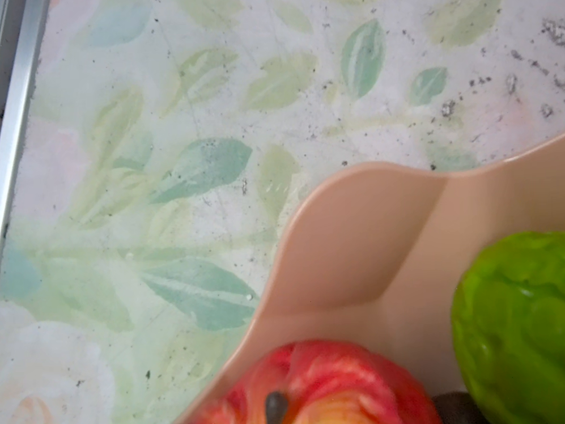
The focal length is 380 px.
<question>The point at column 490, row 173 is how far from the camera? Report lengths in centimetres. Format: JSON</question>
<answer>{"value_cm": 11.4}</answer>
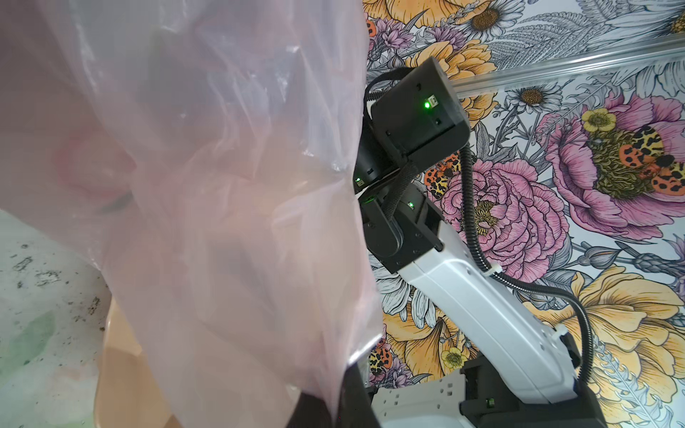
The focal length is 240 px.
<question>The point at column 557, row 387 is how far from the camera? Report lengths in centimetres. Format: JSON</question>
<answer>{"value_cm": 22.4}</answer>
